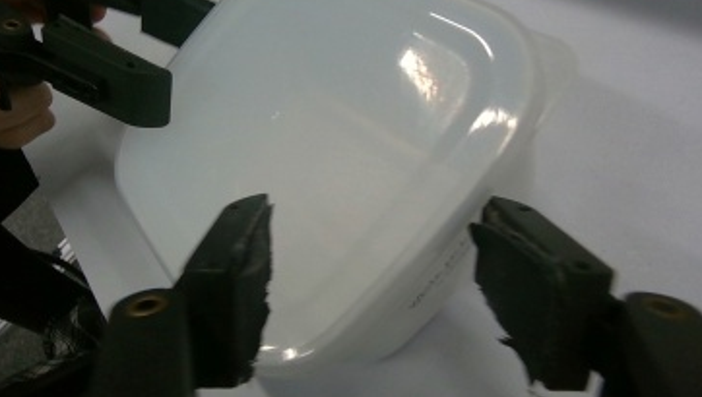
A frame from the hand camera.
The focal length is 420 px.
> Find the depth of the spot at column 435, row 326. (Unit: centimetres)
15.5 centimetres
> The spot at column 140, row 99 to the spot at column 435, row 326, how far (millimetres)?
139 millimetres
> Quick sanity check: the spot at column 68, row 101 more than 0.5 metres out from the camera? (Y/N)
N
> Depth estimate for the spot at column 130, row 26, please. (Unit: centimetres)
31.6 centimetres
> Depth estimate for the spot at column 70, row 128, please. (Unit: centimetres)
28.6 centimetres
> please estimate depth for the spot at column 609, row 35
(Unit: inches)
7.1 inches
